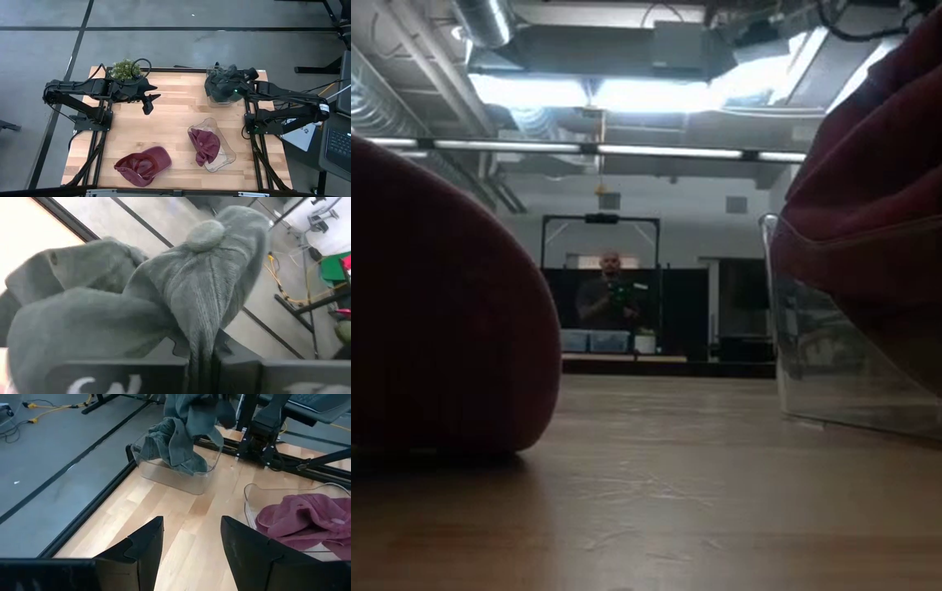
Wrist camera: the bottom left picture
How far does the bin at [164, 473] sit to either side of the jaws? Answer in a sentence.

I need to move sideways to line up with the bin at [164, 473], and the move is 51 mm left.

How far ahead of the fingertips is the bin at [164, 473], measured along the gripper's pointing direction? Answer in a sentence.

Along the gripper's pointing direction, the bin at [164, 473] lies ahead of the fingertips by 427 mm.

